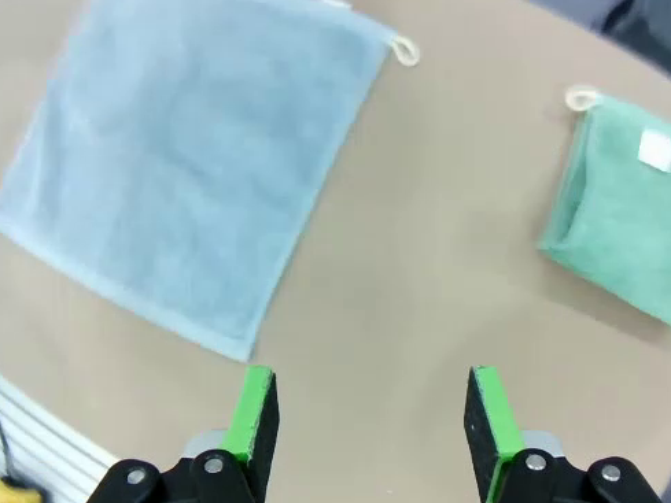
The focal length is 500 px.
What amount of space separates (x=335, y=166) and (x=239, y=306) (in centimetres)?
15.2

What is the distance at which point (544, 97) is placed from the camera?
1.416ft

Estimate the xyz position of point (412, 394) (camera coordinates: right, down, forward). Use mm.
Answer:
(67, 125, 419)

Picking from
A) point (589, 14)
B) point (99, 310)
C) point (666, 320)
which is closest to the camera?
point (666, 320)

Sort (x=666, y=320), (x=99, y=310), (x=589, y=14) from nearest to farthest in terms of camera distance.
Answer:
(x=666, y=320) < (x=99, y=310) < (x=589, y=14)

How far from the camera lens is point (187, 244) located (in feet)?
1.47

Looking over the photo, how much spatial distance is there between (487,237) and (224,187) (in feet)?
0.79

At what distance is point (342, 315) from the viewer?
43.0cm

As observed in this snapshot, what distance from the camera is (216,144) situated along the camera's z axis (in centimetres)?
45.2

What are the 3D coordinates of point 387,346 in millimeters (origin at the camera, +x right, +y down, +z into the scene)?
(45, 82, 424)

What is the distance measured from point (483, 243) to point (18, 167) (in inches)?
19.47

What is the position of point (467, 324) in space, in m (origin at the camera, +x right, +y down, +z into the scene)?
(0.115, 0.063, 0.420)

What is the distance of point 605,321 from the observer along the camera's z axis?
1.342 feet

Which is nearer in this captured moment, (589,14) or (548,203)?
(548,203)

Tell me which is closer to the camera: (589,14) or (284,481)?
(284,481)

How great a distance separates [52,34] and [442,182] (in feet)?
1.56

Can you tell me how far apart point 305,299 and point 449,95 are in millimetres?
229

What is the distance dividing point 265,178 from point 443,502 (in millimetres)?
339

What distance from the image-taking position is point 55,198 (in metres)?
0.46

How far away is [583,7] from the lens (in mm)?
1322

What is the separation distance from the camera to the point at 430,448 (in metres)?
0.41

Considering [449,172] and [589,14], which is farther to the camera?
[589,14]

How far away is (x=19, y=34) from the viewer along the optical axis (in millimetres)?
490
